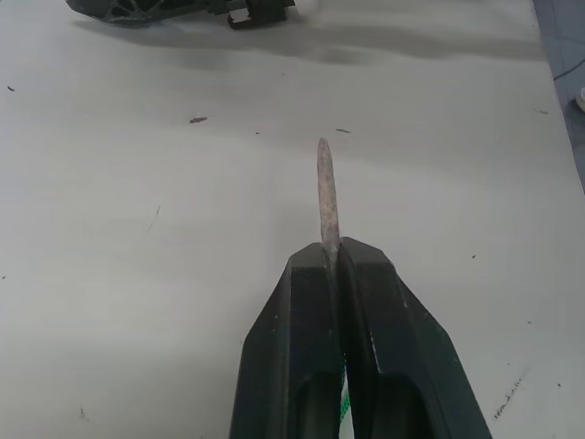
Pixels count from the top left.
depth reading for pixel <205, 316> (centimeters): 11.5
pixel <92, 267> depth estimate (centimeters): 12.0
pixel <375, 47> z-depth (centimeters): 18.0
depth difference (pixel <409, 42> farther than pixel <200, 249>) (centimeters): 5.8
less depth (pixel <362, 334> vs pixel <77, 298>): pixel <362, 334>
